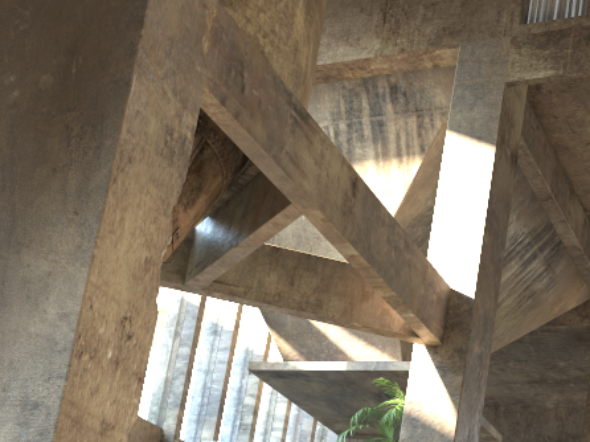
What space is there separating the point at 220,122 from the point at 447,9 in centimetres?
621

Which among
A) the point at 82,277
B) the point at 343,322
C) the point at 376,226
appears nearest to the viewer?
the point at 82,277

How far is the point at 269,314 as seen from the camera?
16337 millimetres

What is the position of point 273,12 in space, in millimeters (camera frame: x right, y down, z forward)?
(-183, -1590, 9681)

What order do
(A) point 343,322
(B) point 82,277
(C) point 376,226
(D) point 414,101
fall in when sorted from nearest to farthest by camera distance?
(B) point 82,277
(C) point 376,226
(A) point 343,322
(D) point 414,101

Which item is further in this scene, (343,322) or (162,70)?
(343,322)

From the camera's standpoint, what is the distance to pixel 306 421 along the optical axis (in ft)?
62.2

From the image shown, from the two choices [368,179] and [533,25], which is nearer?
[533,25]

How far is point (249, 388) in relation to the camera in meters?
17.4

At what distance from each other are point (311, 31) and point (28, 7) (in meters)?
3.90

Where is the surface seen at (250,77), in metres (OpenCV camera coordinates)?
(-0.34, -1.04, 9.11)

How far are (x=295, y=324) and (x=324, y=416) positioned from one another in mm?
2067

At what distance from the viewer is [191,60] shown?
6.75 meters

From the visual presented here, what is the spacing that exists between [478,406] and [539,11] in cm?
468

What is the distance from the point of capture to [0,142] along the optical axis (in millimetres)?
6498

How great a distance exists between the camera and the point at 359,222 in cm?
1073

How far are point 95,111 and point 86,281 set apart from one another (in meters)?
0.97

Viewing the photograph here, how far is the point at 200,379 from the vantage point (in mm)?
54766

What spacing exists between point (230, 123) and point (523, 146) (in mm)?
6786

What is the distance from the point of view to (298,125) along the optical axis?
9768 mm

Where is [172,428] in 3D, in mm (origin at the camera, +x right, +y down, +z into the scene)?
(-1632, 2727, 15354)

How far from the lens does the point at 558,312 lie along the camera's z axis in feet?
63.4

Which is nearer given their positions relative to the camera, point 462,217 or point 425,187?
point 462,217
